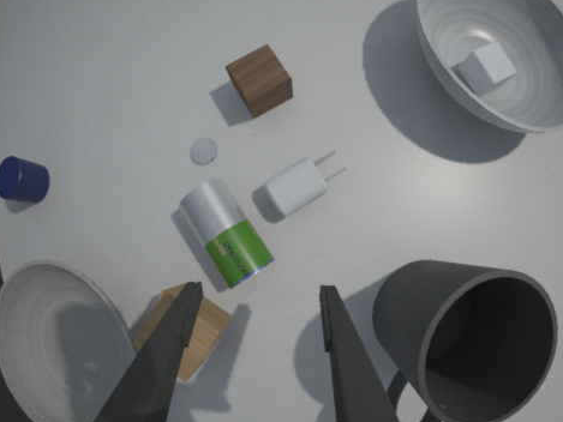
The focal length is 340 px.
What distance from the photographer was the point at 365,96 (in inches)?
9.00

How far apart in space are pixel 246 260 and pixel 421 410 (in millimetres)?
170

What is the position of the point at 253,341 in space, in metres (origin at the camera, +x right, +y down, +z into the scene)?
(-0.019, 0.087, 0.218)

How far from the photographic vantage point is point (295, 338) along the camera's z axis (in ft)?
0.711

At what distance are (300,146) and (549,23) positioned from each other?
23.1cm

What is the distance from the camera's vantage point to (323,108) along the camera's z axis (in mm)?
230

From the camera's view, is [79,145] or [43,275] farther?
[79,145]

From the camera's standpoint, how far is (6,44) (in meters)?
0.262

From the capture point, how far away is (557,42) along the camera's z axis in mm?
186

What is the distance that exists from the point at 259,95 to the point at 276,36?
72 mm

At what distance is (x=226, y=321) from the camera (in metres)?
0.202

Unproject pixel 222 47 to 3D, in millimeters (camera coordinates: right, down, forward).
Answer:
(-46, -126, 239)

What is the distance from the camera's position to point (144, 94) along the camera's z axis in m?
0.240

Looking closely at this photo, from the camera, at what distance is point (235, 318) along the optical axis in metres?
0.220

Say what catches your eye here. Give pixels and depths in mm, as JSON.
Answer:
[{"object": "charger", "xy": [298, 185], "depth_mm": 205}, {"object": "block", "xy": [261, 80], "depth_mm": 201}, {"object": "cube", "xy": [202, 333], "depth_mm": 181}, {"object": "battery", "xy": [225, 231], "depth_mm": 193}, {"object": "bowl", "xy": [59, 344], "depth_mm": 223}, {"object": "mug", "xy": [468, 343], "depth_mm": 191}]
